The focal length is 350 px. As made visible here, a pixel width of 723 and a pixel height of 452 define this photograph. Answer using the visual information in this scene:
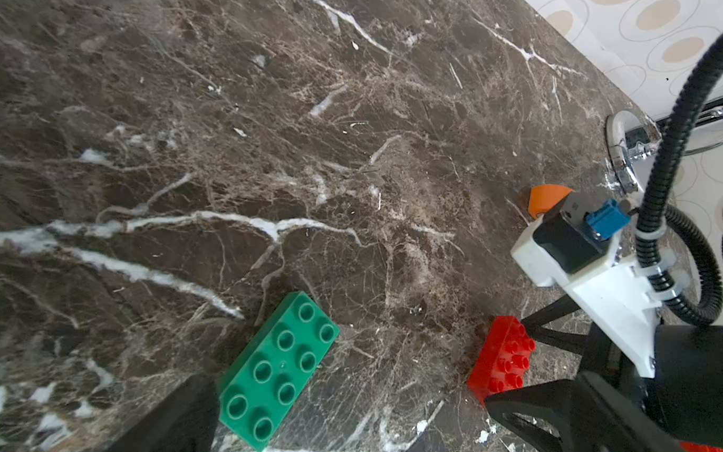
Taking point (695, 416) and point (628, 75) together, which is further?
point (628, 75)

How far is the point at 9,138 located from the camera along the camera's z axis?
0.160m

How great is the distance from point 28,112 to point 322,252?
0.151 meters

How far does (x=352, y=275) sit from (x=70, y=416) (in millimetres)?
142

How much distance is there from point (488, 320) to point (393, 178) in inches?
5.53

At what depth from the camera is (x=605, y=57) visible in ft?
1.928

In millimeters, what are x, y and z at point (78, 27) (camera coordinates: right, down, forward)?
(-138, -92, 178)

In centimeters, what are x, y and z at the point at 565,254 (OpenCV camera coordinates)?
(11.2, 1.4, 18.8)

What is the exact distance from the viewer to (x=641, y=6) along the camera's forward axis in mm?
490

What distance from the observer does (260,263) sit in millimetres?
207

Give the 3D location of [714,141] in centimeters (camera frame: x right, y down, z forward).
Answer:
(73.4, -16.4, 66.3)

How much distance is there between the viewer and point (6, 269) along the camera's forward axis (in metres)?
0.154

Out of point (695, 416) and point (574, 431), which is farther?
point (695, 416)

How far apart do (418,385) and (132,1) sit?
277mm

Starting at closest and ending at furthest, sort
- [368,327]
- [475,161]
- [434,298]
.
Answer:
[368,327]
[434,298]
[475,161]

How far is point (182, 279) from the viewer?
186 millimetres

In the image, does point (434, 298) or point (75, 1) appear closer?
point (75, 1)

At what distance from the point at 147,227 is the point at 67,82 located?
0.240 ft

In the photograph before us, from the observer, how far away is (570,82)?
48.6cm

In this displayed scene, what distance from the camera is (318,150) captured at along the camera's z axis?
238mm

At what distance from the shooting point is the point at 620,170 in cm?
50.6

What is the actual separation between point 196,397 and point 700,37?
0.825 meters

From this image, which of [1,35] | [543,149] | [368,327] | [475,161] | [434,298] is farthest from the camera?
[543,149]
